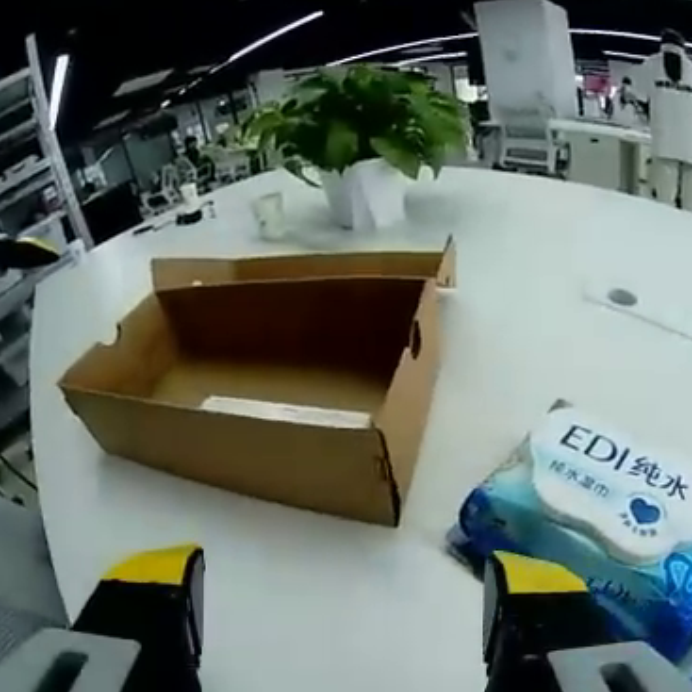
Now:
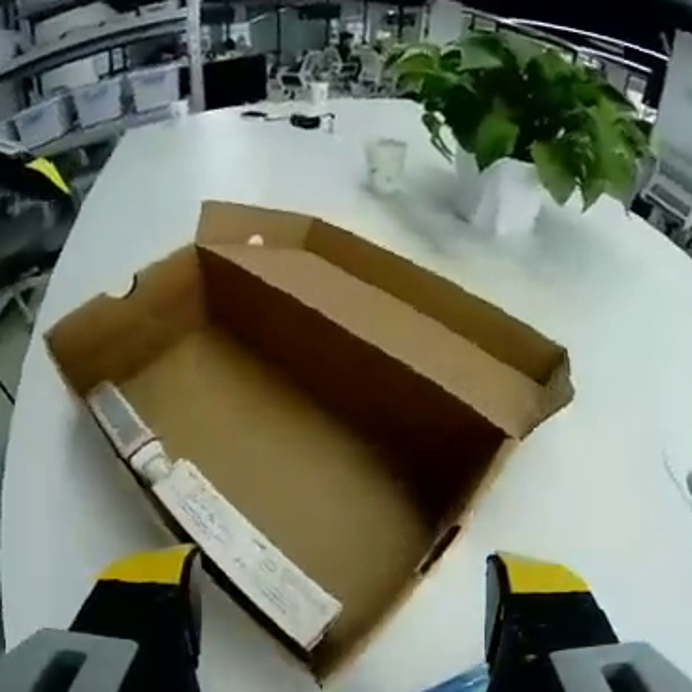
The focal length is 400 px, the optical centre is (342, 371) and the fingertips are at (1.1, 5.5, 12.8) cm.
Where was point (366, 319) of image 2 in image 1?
[301, 277]
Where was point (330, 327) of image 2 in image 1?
[278, 287]
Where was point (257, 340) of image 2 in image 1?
[227, 343]
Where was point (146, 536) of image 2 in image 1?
[178, 504]
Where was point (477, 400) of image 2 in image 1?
[395, 278]
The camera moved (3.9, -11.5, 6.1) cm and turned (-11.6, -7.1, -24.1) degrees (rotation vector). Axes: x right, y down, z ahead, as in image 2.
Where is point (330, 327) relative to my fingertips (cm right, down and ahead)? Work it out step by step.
In image 1: (278, 287)
Lens distortion: small
With the camera's turn undone = (278, 287) rotated by (11.6, 7.1, 24.1) degrees = (384, 191)
Parallax in y = 191 − 327 = -136 px
Pixels from centre = 191 − 371 = -180 px
Depth = (focal length × move down − pixels from centre × move ahead) ÷ parallax = (400 × (-11.5) − (-180) × 6.1) ÷ (-136) = (-4600 − (-1098)) ÷ (-136) = -3502 ÷ (-136) = 25.8 cm
Right of the camera = (x − centre x) × depth ÷ focal length = (330 − 342) × 25.8 ÷ 400 = -0.8 cm
Down from the camera = (y − centre y) × depth ÷ focal length = (327 − 371) × 25.8 ÷ 400 = -2.8 cm
Offset = (right, down, depth) − fingertips = (-0.8, -2.8, 25.8) − (1.1, 5.5, 12.8) = (-1.9, -8.3, 13.0) cm
Between the fingers? no
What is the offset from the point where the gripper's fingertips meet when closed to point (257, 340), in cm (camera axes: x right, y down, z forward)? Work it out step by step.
In image 1: (227, 343)
Lens distortion: small
With the camera's turn undone = (227, 343) rotated by (11.6, 7.1, 24.1) degrees = (313, 227)
Parallax in y = 227 − 340 = -113 px
Pixels from centre = 227 − 371 = -144 px
Depth = (focal length × move down − pixels from centre × move ahead) ÷ parallax = (400 × (-11.5) − (-144) × 6.1) ÷ (-113) = (-4600 − (-878.4)) ÷ (-113) = -3721.6 ÷ (-113) = 32.9 cm
Right of the camera ≈ -7.2 cm
Down from the camera ≈ -2.6 cm
Offset = (right, down, depth) − fingertips = (-7.2, -2.6, 32.9) − (1.1, 5.5, 12.8) = (-8.3, -8.1, 20.1) cm
Between the fingers? no
